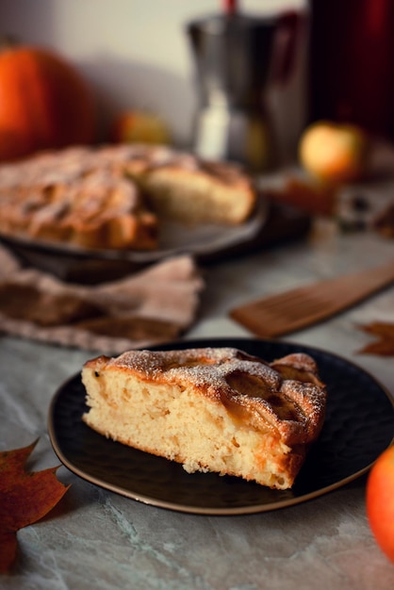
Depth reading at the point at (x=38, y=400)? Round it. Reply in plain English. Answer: Measured from the camera, the point at (x=38, y=400) is 32 inches away.
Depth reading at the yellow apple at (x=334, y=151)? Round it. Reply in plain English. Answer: Measured from the camera, the yellow apple at (x=334, y=151) is 48 inches away.
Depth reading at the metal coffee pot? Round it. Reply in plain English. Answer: Measured from the camera, the metal coffee pot is 47 inches away.
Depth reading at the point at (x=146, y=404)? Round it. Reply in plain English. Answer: Measured from the camera, the point at (x=146, y=404) is 29 inches away.
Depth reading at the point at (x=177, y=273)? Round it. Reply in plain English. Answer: Measured from the camera, the point at (x=177, y=273) is 37 inches away.
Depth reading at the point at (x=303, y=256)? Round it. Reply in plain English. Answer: Measured from the camera, the point at (x=303, y=256) is 40 inches away.
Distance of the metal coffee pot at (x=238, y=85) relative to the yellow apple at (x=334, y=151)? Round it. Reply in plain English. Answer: From the yellow apple at (x=334, y=151) to the metal coffee pot at (x=238, y=85) it is 5 inches.
